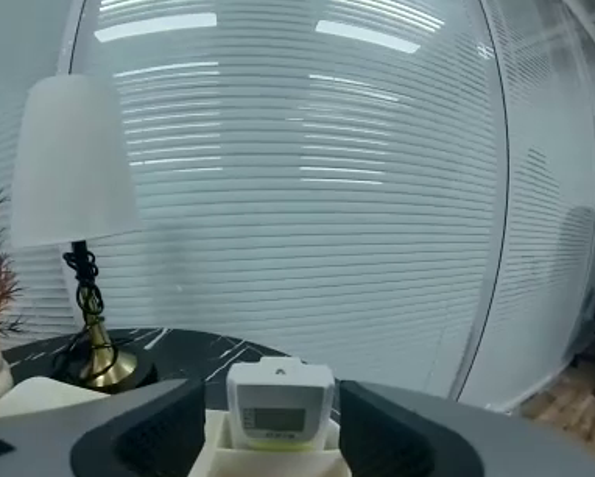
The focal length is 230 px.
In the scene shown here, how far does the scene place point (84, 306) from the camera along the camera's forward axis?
0.21 meters

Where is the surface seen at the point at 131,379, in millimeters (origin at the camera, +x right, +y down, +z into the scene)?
(-208, 176, 221)

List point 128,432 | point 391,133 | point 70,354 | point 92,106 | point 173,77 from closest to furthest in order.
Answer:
point 128,432, point 92,106, point 70,354, point 173,77, point 391,133

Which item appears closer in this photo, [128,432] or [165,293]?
[128,432]

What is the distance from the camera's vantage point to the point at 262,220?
1.433 feet

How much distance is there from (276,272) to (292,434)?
0.37 metres

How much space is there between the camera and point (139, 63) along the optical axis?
0.34 meters

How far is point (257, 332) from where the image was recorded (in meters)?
0.46

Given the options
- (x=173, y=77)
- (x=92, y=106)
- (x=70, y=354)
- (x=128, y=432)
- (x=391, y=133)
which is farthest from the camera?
(x=391, y=133)

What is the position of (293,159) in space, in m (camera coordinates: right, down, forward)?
(-0.006, -0.147, 0.437)

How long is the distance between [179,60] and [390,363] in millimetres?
848

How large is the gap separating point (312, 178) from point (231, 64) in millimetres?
266

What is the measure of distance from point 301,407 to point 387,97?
22.24 inches

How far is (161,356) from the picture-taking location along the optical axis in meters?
0.30

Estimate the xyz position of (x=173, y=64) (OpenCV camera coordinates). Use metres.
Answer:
(-0.218, -0.334, 0.358)

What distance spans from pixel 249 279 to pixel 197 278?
10.3 cm

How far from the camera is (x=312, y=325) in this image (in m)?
0.49

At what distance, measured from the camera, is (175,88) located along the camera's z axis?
36.6 centimetres

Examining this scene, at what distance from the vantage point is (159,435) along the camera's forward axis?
0.05 m

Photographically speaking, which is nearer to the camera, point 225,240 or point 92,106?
point 92,106

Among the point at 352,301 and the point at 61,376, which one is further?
the point at 352,301

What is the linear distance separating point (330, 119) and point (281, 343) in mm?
472

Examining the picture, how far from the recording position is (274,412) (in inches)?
3.26
